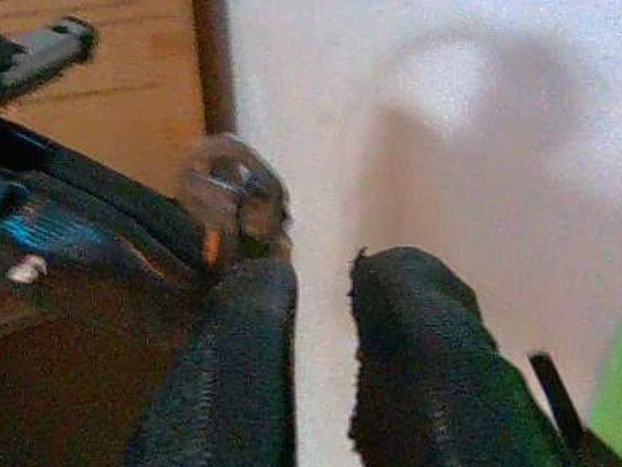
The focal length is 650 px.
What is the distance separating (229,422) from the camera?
6.1 centimetres

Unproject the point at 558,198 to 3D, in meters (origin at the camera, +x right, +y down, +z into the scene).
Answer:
(0.111, -0.016, 0.299)

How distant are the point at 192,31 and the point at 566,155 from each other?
38.4 cm

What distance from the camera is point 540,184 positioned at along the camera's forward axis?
1.006 feet

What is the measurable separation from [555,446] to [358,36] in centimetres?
37.7

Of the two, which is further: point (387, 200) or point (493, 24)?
point (387, 200)

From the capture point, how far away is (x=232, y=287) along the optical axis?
83 millimetres

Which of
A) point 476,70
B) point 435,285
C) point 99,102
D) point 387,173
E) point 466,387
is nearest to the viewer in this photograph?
point 466,387

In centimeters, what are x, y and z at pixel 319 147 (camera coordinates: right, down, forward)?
(0.6, -6.7, 50.3)

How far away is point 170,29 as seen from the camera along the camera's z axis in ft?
1.846

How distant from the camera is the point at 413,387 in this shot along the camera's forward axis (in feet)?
0.229

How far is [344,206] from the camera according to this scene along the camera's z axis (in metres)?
0.493

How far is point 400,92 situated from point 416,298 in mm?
323

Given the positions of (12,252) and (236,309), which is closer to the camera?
(236,309)

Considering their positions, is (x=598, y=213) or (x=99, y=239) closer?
(x=99, y=239)

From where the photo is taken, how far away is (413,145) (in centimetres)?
39.2

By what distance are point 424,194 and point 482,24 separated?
0.114m

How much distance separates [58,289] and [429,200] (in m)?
0.297

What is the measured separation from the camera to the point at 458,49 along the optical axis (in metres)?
0.333

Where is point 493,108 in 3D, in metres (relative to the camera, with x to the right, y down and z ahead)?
(0.089, -0.061, 0.322)

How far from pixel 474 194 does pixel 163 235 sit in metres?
0.259

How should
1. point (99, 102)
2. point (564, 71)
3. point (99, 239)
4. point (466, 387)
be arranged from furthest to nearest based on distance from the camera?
point (99, 102) > point (564, 71) > point (99, 239) > point (466, 387)

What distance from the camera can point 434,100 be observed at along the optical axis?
0.362m
